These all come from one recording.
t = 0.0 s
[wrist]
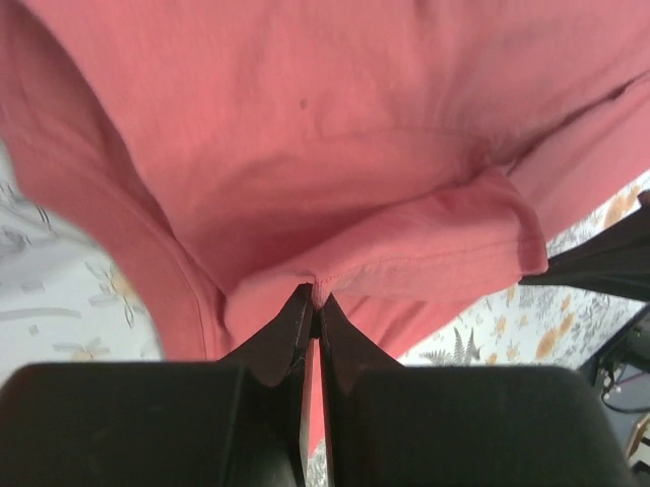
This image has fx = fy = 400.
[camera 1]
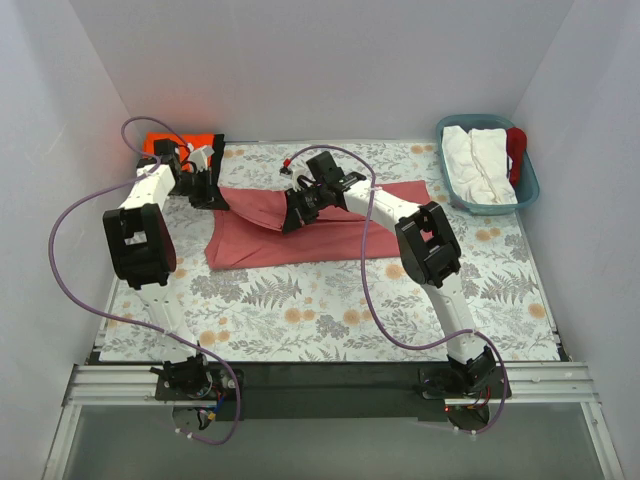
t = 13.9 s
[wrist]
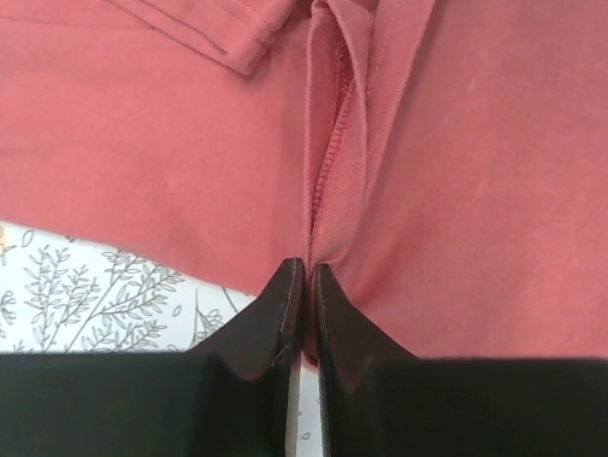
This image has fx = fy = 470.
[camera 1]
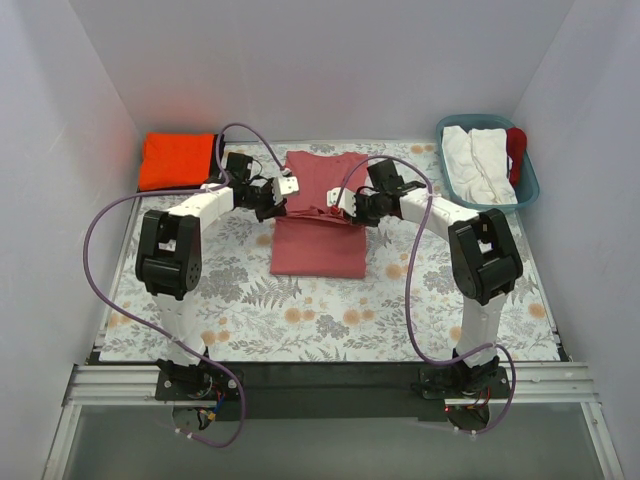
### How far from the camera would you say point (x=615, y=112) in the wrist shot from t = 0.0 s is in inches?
around 14.8 in

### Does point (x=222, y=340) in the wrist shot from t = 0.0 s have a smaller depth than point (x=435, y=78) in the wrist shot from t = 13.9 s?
no

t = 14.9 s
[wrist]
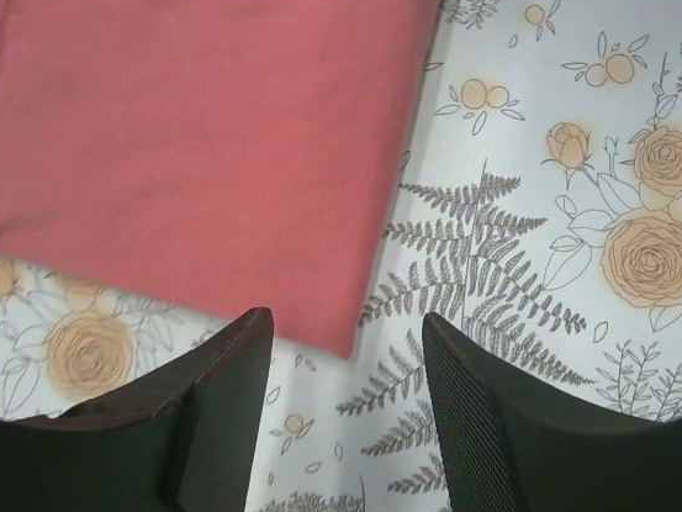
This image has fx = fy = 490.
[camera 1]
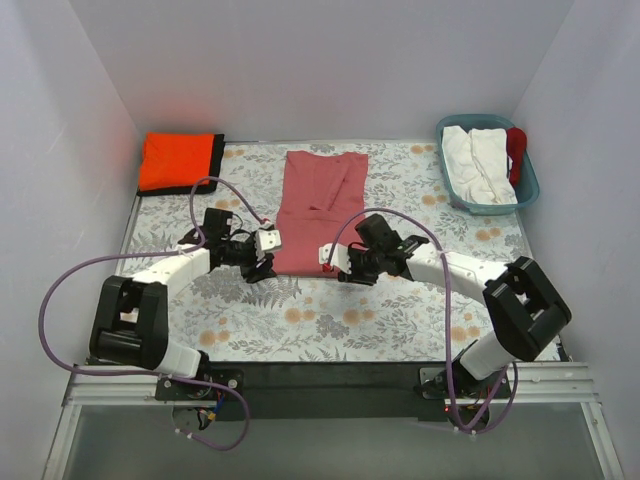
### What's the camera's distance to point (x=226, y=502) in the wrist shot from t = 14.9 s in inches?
around 3.9 in

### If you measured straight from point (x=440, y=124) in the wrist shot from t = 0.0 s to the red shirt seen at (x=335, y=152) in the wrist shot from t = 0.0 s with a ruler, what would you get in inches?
around 3.3 in

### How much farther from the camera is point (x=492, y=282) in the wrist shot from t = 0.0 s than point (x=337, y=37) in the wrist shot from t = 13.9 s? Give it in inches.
3.1 in

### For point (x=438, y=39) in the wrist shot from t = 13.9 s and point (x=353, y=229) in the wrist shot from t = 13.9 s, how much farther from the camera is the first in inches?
around 1.2 in

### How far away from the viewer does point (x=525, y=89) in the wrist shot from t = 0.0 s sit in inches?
around 11.4 in

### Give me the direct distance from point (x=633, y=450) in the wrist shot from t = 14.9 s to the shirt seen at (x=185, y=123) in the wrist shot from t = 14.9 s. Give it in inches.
around 7.0 in

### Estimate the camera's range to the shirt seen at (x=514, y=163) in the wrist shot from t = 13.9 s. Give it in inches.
around 7.0 in

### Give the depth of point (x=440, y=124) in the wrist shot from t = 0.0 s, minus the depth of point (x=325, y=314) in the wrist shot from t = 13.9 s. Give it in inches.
6.0 in

